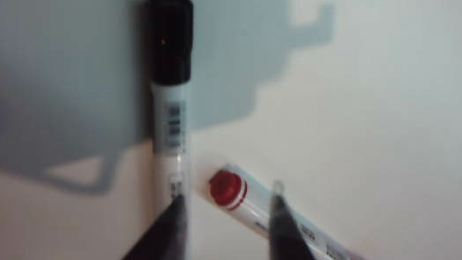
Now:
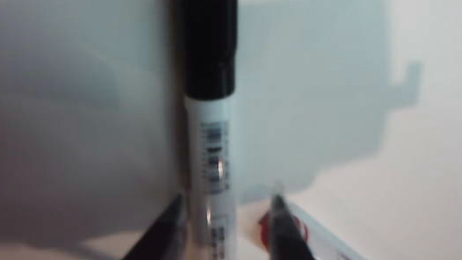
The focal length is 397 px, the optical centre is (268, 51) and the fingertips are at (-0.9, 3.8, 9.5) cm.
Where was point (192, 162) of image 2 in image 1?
[157, 132]
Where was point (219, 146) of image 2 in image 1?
[178, 119]
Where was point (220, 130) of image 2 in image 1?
[179, 107]
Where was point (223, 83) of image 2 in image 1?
[181, 73]
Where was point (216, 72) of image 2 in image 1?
[176, 65]
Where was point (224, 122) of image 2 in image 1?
[182, 101]
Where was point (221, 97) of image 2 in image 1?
[180, 83]
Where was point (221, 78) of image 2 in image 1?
[180, 69]
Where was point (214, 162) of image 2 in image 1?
[174, 132]
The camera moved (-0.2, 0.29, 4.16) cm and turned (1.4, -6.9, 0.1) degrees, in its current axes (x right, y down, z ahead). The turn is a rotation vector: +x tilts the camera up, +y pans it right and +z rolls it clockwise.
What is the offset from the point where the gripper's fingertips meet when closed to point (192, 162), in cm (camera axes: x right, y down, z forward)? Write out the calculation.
Same point in image 1: (157, 132)
Lens distortion: small
With the camera's turn undone = (157, 132) rotated by (-1.4, 6.9, -0.1) degrees = (207, 140)
Parallax in y = 140 - 162 = -22 px
Pixels from centre = 140 - 51 = 89 px
Depth = (focal length * move down - pixels from centre * move ahead) / parallax = (397 * 0.29 - 89 * 4.16) / (-22) = (115.13 - 370.24) / (-22) = -255.11 / (-22) = 11.6 cm
Right of the camera = (x - centre x) * depth / focal length = (192 - 268) * 11.6 / 397 = -2.2 cm
Down from the camera = (y - centre y) * depth / focal length = (162 - 51) * 11.6 / 397 = 3.2 cm
Offset = (right, down, depth) - fingertips = (-2.2, 3.2, 11.6) - (-0.9, 3.8, 9.5) = (-1.3, -0.6, 2.1) cm
Between the fingers? no
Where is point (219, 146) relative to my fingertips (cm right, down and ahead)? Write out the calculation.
Same point in image 1: (178, 119)
Lens distortion: small
With the camera's turn undone = (178, 119) rotated by (-1.4, 6.9, -0.1) degrees = (227, 128)
Parallax in y = 128 - 146 = -18 px
Pixels from centre = 128 - 51 = 77 px
Depth = (focal length * move down - pixels from centre * move ahead) / parallax = (397 * 0.29 - 77 * 4.16) / (-18) = (115.13 - 320.32) / (-18) = -205.19 / (-18) = 11.4 cm
Right of the camera = (x - centre x) * depth / focal length = (219 - 268) * 11.4 / 397 = -1.4 cm
Down from the camera = (y - centre y) * depth / focal length = (146 - 51) * 11.4 / 397 = 2.7 cm
Offset = (right, down, depth) - fingertips = (-1.4, 2.7, 11.4) - (-0.9, 3.8, 9.5) = (-0.5, -1.1, 1.9) cm
Between the fingers? no
